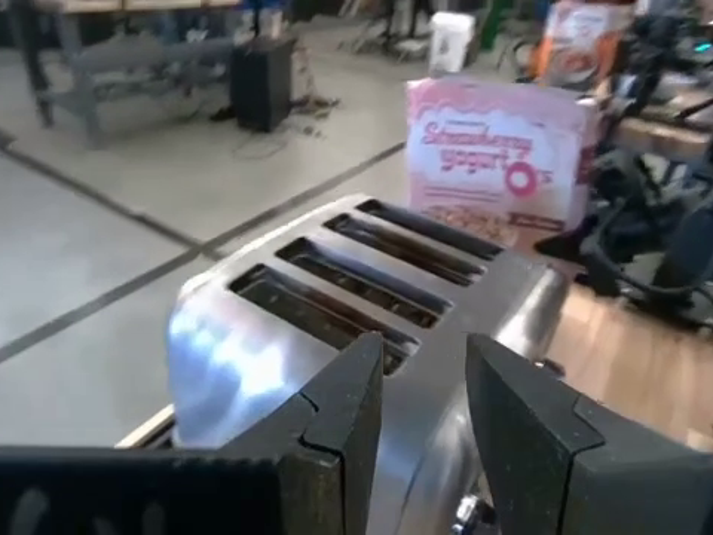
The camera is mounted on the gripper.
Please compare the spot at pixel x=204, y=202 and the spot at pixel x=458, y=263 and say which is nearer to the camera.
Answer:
spot at pixel x=458, y=263
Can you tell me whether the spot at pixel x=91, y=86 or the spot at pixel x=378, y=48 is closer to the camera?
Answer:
spot at pixel x=91, y=86
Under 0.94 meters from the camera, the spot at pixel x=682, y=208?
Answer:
Yes
